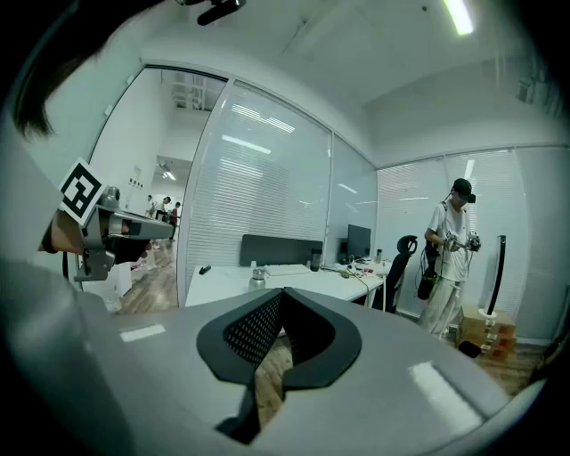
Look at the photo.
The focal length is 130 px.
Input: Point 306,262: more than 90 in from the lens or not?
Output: No
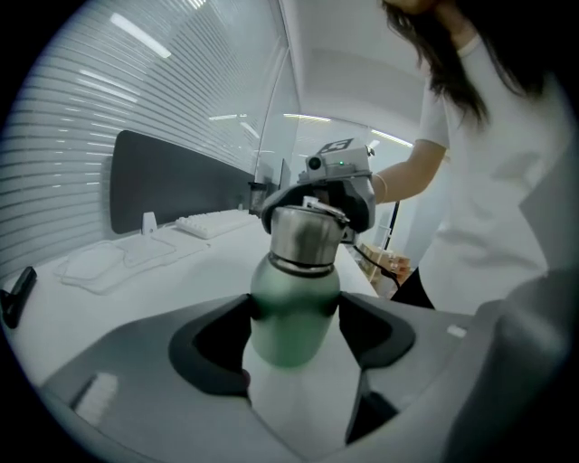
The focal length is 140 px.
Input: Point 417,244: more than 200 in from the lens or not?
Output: No
